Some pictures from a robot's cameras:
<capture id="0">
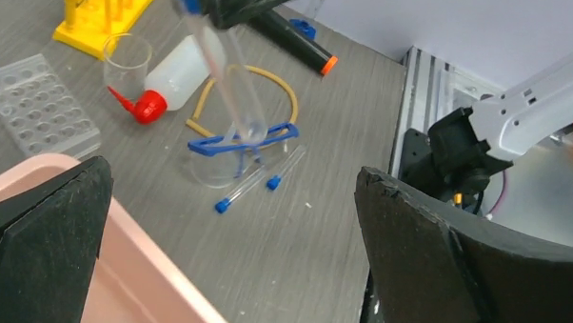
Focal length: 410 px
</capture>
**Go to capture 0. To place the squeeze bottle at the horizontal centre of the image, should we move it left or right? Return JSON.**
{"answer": "right"}

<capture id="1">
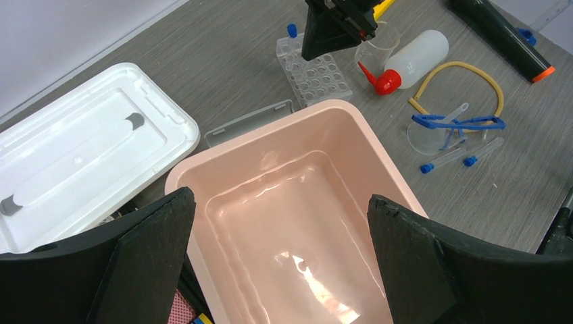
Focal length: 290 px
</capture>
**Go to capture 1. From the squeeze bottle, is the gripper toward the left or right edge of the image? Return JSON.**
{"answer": "left"}

